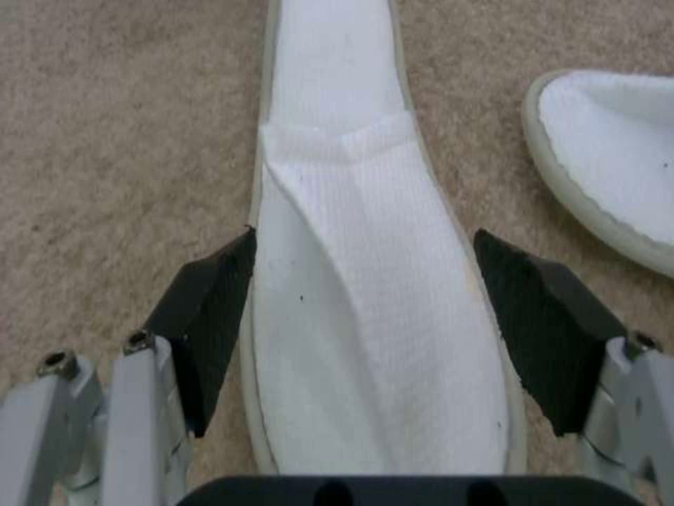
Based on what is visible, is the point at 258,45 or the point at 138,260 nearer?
the point at 138,260

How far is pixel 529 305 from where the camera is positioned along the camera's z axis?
0.102 meters

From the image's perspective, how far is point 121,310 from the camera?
0.160m

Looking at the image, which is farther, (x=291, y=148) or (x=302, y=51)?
(x=302, y=51)

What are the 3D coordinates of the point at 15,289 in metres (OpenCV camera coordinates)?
(-0.160, 0.014, 0.165)

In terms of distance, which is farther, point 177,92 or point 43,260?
point 177,92

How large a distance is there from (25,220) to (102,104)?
7.1cm

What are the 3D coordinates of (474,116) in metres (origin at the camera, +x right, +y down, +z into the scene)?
(0.085, -0.063, 0.207)

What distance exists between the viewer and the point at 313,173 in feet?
0.484

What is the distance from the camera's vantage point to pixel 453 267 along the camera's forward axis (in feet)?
0.450

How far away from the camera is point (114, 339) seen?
154 millimetres

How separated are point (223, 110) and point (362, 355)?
0.156 metres

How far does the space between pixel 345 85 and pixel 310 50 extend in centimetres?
2.9

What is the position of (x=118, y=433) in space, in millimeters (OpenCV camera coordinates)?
(-41, 25, 62)

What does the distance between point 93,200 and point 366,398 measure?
0.569ft

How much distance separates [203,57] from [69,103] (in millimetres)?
89

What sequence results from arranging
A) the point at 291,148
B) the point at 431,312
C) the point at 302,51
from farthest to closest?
the point at 302,51
the point at 291,148
the point at 431,312

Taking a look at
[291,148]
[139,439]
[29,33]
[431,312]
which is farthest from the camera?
[29,33]

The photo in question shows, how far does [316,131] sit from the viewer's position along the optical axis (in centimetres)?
16.6

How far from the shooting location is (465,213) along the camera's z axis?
17.9cm

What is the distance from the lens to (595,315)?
0.279 feet

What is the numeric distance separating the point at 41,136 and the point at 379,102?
20.8 centimetres

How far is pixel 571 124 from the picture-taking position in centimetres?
17.1
